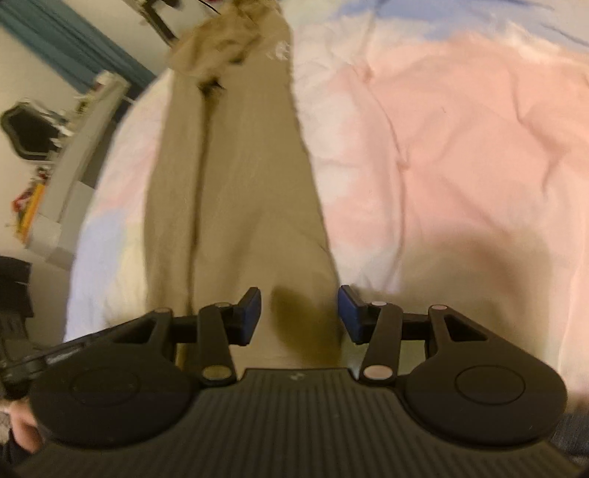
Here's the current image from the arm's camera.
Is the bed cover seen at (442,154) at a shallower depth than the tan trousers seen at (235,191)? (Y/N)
Y.
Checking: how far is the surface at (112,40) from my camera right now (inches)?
Approximately 45.8 inches.
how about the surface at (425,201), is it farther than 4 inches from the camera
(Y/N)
Y.
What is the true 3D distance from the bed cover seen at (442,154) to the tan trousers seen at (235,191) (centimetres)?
About 16.3 centimetres.
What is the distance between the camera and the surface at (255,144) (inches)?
The surface at (255,144) sits about 9.3 inches away.
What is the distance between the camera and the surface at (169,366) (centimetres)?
Looks like 5.8 centimetres.
